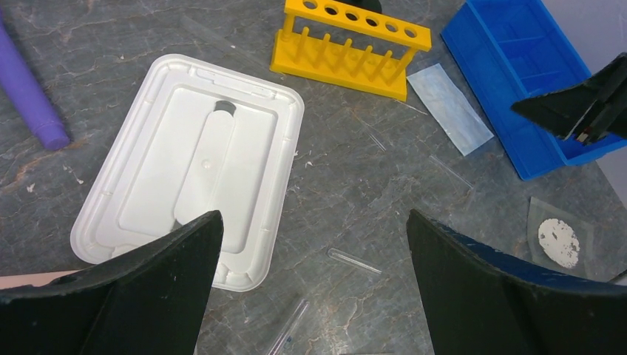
Operator: Determine the left-right offset of the purple cylinder @ 18,83 from the fingertips. Measure in cm. Format: JSON Positive means right.
Robot: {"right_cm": -34.5}
Operator: how far is the white lid @ 197,160 off the gripper centerline, left or right? Measure in cm. Format: JSON Use signs: + is right.
Robot: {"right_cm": -15.6}
Operator: Is the gripper going to be short of the purple cylinder @ 18,83 even after moving 10 cm in the direction it points? Format: JSON
Robot: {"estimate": true}
